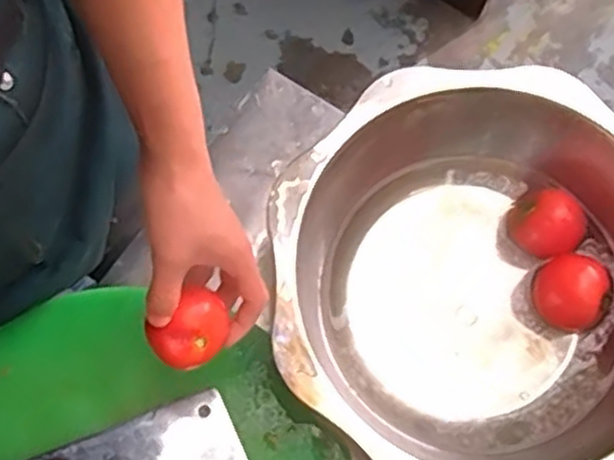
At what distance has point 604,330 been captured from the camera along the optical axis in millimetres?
690

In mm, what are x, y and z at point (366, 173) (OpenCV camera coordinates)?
(56, -51, 696)

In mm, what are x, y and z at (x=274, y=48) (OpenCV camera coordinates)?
(-68, -374, 1583)

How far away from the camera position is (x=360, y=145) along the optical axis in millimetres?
692

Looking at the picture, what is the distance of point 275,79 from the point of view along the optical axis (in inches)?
31.78

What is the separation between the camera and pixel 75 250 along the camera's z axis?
62.2 centimetres

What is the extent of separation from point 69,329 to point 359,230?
27.8 centimetres

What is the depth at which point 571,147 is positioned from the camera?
0.72 m

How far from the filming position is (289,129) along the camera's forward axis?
778mm

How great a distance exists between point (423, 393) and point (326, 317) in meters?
0.12

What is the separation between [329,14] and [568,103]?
3.375 ft

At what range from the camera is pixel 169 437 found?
616 mm

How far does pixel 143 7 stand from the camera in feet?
1.45

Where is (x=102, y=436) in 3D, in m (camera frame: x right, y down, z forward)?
(-0.171, 0.173, 0.607)

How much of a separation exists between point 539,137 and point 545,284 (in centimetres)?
14.3

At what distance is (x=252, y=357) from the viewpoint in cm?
65.1
